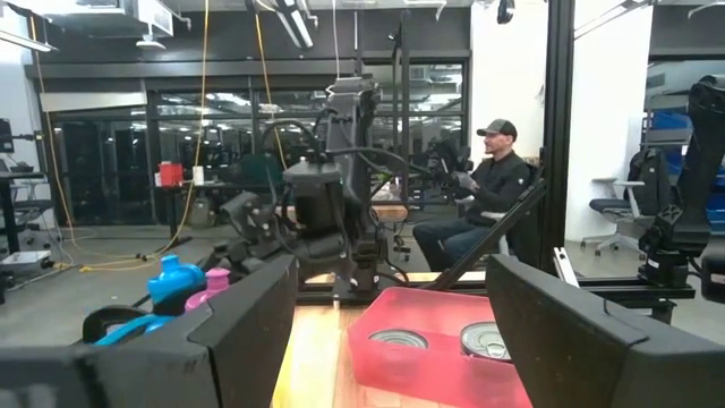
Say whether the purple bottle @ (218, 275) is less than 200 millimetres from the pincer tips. Nope
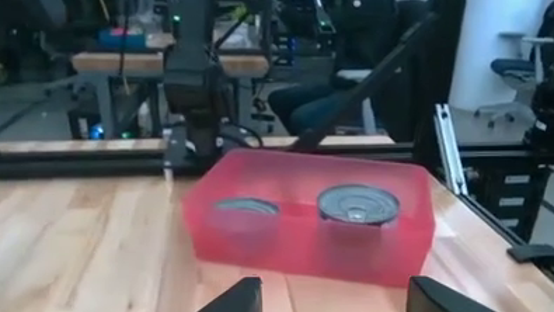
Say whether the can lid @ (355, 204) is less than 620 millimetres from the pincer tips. Yep
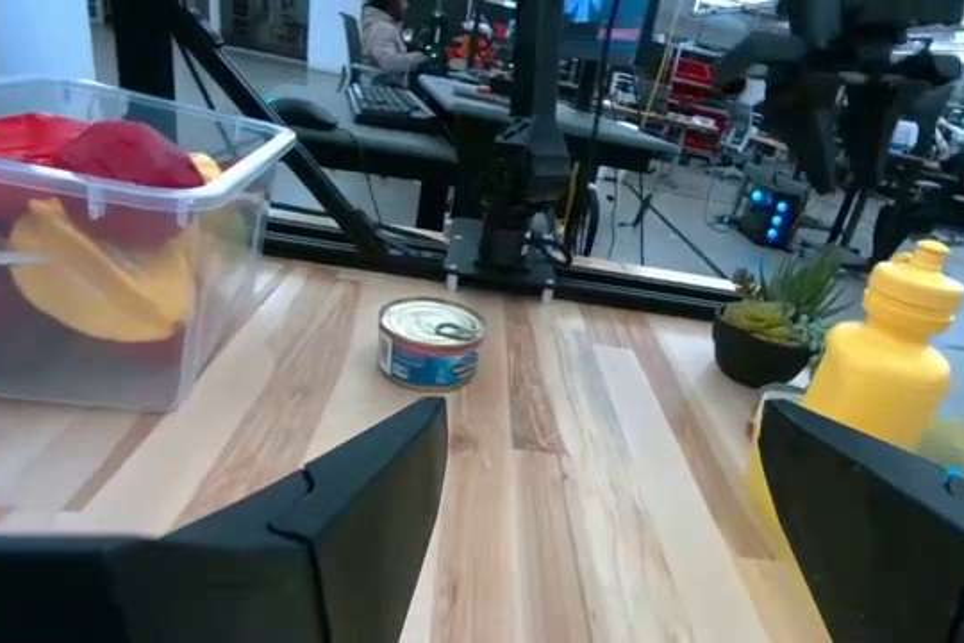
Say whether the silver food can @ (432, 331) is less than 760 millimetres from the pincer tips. Yep
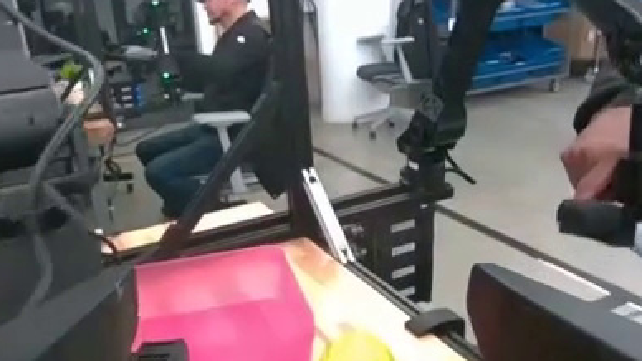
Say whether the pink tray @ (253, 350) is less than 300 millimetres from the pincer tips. Nope
